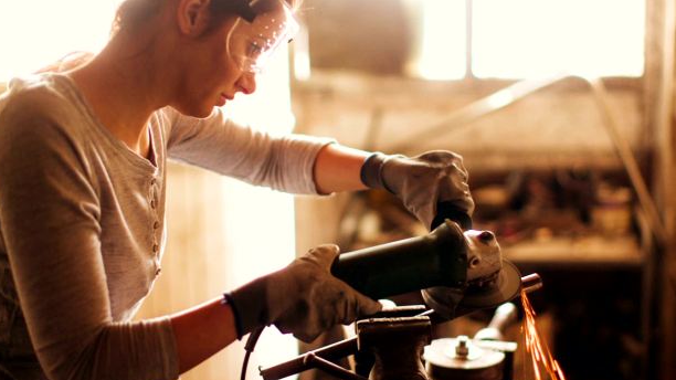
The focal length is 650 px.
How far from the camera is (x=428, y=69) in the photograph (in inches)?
148

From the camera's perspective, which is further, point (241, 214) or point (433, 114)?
point (433, 114)

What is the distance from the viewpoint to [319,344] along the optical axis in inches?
111

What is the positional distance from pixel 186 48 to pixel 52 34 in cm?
74

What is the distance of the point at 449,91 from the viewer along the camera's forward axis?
3.68m

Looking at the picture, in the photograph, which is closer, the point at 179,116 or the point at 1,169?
the point at 1,169

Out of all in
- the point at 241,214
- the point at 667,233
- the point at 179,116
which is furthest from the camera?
the point at 667,233

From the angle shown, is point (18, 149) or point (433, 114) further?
point (433, 114)

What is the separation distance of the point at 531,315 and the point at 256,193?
1.56 m

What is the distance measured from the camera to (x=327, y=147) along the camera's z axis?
1345mm

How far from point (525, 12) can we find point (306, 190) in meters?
2.68

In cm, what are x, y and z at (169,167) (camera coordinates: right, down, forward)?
(-45, -6, 174)

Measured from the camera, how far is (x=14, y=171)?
779mm

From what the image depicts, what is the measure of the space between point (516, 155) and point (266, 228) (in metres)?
1.75

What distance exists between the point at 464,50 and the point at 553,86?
1.76ft

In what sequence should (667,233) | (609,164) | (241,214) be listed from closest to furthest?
1. (241,214)
2. (667,233)
3. (609,164)

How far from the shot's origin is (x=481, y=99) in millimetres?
3639

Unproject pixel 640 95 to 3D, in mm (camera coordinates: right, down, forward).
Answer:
(1650, -516, 3504)

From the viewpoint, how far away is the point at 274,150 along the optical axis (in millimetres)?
1364

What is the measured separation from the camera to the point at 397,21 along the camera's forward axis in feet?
12.2

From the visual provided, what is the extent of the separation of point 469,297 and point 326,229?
248 cm

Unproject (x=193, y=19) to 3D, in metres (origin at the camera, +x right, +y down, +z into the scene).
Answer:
(-0.21, -0.24, 0.93)

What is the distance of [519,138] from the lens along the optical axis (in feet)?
12.1
